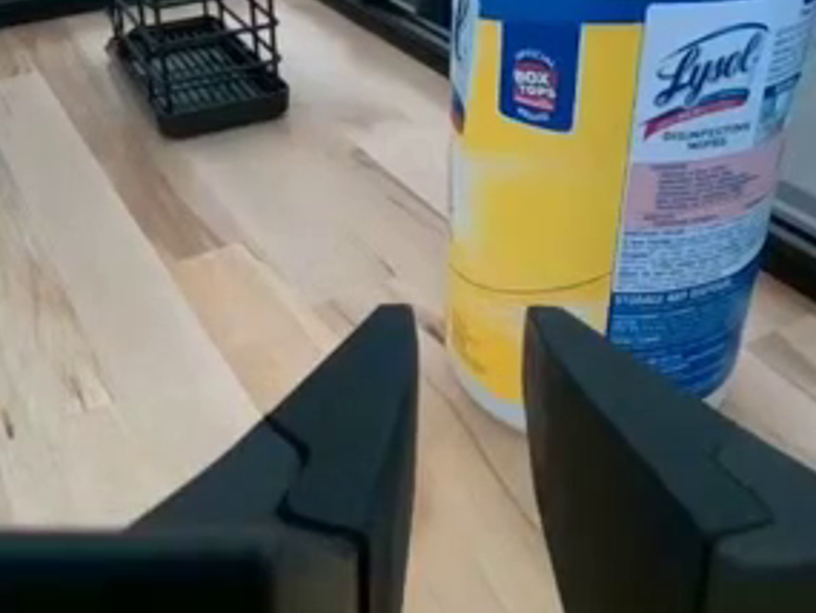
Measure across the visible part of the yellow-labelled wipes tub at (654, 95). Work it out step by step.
True size ≈ 9.8 cm
Edge pixels: (450, 74), (796, 99)
Size in pixels = √((796 - 450)² + (99 - 74)²) = 347 px
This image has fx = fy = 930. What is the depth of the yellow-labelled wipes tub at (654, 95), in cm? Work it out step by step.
Distance = focal length × true size / size in pixels = 930 × 9.8 / 347 = 26.3 cm
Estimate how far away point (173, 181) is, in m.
0.488
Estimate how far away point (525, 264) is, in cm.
28.7
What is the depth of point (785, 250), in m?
0.404
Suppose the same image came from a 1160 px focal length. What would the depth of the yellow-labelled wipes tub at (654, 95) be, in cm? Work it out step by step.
Distance = focal length × true size / size in pixels = 1160 × 9.8 / 347 = 32.8 cm
